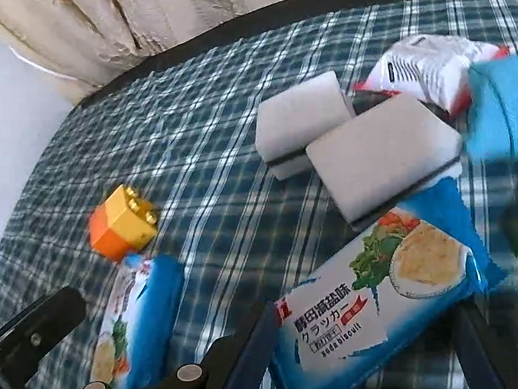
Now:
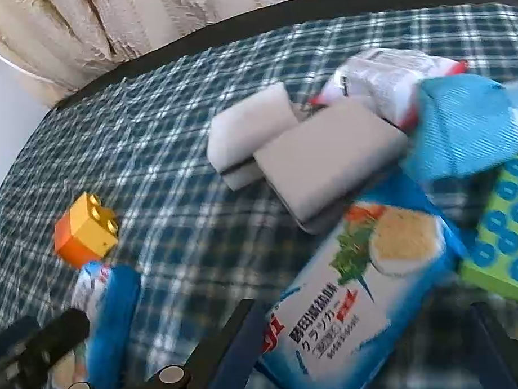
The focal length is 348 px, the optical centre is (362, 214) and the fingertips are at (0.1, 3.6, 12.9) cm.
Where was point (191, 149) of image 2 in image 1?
[231, 138]
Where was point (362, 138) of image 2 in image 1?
[420, 132]
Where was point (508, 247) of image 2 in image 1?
out of view
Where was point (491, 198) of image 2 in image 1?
out of view
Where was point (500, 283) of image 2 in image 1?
out of view
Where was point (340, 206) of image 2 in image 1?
[391, 205]
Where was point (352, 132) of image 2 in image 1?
[410, 125]
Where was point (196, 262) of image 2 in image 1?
[244, 250]
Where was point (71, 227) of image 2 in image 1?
[107, 219]
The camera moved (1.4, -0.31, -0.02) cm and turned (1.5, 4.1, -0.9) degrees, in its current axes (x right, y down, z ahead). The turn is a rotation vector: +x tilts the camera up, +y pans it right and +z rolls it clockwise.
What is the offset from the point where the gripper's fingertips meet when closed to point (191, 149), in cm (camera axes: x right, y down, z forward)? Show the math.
Same point in image 1: (231, 138)
Lens distortion: too large to triangulate
Estimated depth ≈ 22.4 cm
Right of the camera ≈ -12.2 cm
Down from the camera ≈ -4.6 cm
Offset = (right, down, depth) − fingertips = (-12.2, -4.6, 22.4) − (0.1, 3.6, 12.9) = (-12.3, -8.2, 9.5) cm
Between the fingers? no
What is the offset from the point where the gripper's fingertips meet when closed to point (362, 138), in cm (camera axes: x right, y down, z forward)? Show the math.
Same point in image 1: (420, 132)
Lens distortion: small
With the camera's turn undone = (420, 132) rotated by (-1.5, -4.1, 0.9) degrees = (396, 143)
Shift in x = 396 − 362 = 34 px
Pixels from centre = 396 − 362 = 34 px
Depth = (focal length × move right − pixels from centre × move ahead) ÷ shift = (348 × 1.4 − 34 × (-0.02)) ÷ 34 = (487.2 − (-0.68)) ÷ 34 = 487.88 ÷ 34 = 14.3 cm
Right of the camera = (x − centre x) × depth ÷ focal length = (362 − 362) × 14.3 ÷ 348 = 0.0 cm
Down from the camera = (y − centre y) × depth ÷ focal length = (138 − 214) × 14.3 ÷ 348 = -3.1 cm
Offset = (right, down, depth) − fingertips = (0.0, -3.1, 14.3) − (0.1, 3.6, 12.9) = (-0.1, -6.7, 1.4) cm
Between the fingers? no
